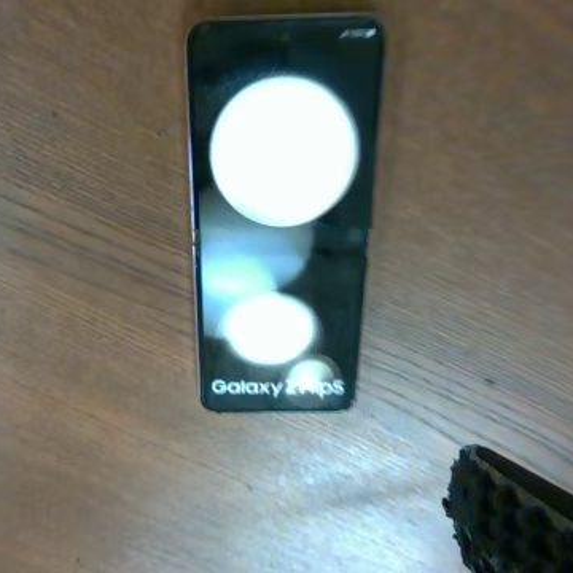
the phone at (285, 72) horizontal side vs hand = right
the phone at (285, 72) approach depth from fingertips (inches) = 5
